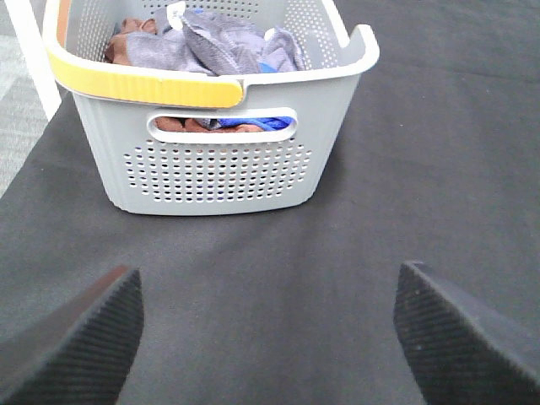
Question: From where the camera stands, is the grey perforated basket located at (229, 169) or point (311, 32) closer?
Answer: The grey perforated basket located at (229, 169), it seems.

Question: From where the camera stands, is point (497, 32) or point (87, 271) closer?
Answer: Point (87, 271), it seems.

Question: From where the camera stands, is point (131, 324) or point (348, 171) closer?
Answer: Point (131, 324), it seems.

